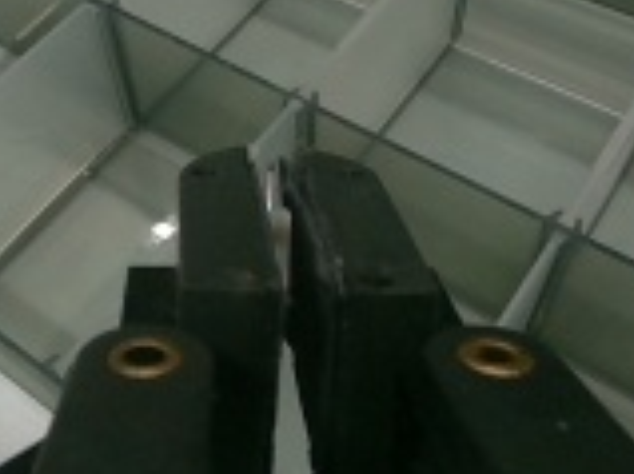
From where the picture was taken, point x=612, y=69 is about 20.9 centimetres away.
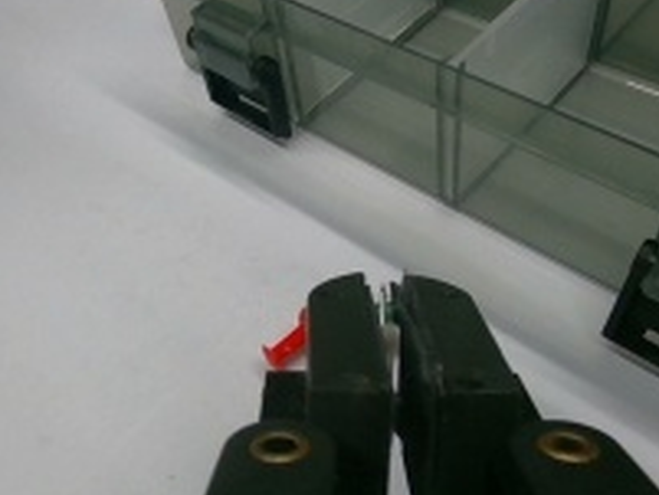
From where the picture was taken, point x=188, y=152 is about 19.2 centimetres away.
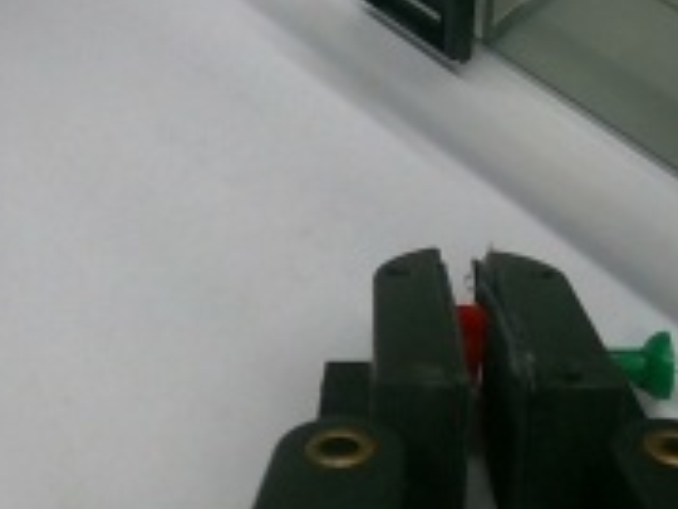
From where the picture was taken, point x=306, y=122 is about 14.1 centimetres away.
